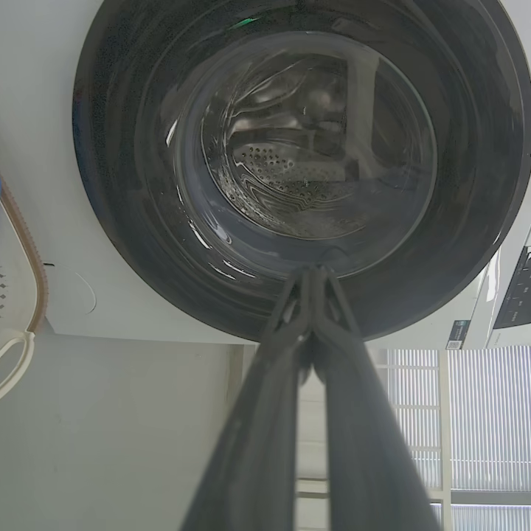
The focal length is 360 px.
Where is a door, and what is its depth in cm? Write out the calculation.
Pixel: (127, 184)
Endpoints: (79, 171), (530, 171)
Size in the image = 530 - 79 = 451 px
True size ≈ 49.8 cm
Distance from the camera = focal length * true size / size in the image = 360 * 49.8 / 451 = 39.8 cm
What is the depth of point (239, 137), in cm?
45.7
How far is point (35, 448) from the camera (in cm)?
63.1
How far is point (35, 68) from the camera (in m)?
0.388
